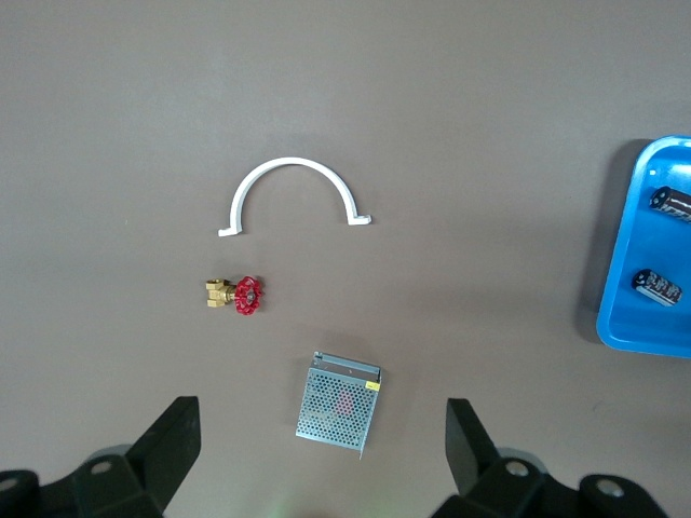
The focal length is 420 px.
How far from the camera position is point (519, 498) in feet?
0.307

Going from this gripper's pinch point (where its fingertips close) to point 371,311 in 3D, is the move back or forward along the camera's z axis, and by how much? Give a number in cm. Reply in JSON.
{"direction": "forward", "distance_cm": 41.3}

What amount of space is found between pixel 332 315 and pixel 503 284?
0.771 ft

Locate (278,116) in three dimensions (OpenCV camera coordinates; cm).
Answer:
(-9.0, -18.8, 53.2)

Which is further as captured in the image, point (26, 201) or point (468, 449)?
point (26, 201)

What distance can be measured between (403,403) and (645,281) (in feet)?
1.148

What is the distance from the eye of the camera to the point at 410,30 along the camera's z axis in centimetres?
49.8

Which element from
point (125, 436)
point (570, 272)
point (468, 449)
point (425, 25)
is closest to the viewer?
point (468, 449)

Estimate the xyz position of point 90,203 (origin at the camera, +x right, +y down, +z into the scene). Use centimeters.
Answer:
(-36.2, -8.4, 58.0)

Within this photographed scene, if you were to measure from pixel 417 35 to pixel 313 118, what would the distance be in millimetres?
158

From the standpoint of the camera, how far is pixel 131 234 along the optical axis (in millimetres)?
585

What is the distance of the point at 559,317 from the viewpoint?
556 mm

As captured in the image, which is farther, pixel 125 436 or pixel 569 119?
pixel 125 436

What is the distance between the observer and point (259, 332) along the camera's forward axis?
0.600 m

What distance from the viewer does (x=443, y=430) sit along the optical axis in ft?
1.987

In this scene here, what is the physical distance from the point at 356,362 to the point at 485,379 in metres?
0.181

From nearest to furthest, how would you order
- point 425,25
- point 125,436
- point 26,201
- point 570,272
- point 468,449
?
1. point 468,449
2. point 425,25
3. point 570,272
4. point 26,201
5. point 125,436

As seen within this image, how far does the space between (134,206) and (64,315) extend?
0.208 metres

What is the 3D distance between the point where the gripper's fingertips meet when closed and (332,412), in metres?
0.440

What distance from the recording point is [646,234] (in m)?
0.521

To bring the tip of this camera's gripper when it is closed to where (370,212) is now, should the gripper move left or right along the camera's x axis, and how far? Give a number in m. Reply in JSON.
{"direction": "right", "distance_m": 0.039}

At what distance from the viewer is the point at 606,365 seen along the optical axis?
564mm

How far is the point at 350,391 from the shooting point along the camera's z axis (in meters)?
0.568

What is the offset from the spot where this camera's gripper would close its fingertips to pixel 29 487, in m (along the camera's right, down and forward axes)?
(-0.064, -0.010, -0.067)

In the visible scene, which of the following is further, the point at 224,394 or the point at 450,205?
the point at 224,394

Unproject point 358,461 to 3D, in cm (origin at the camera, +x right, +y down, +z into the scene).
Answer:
(1.5, 29.9, 62.9)

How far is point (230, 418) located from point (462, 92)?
1.840ft
